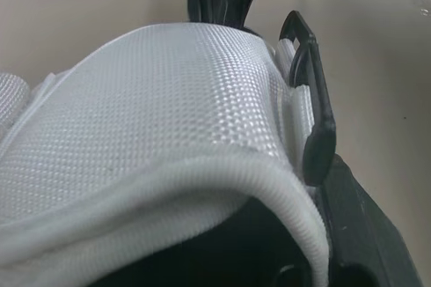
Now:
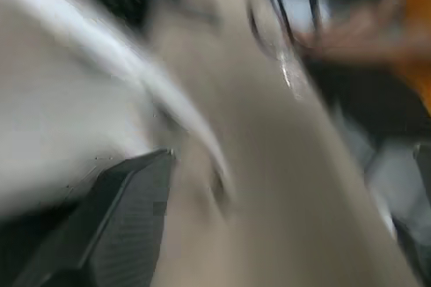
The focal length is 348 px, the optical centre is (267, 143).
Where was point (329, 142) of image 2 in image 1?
out of view
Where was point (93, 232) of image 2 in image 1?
on the gripper
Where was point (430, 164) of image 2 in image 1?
on the gripper
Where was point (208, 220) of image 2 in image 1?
hidden
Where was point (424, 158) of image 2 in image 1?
on the gripper
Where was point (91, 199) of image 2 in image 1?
on the gripper
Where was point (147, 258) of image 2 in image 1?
on the gripper
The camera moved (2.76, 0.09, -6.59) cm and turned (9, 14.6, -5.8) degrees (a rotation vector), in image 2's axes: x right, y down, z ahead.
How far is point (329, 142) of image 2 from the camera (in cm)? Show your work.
In image 1: out of view, so can't triangulate
Depth ≈ 30.1 cm
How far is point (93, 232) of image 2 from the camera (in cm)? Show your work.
In image 1: it moves with the camera, so can't triangulate
Depth ≈ 5.9 cm
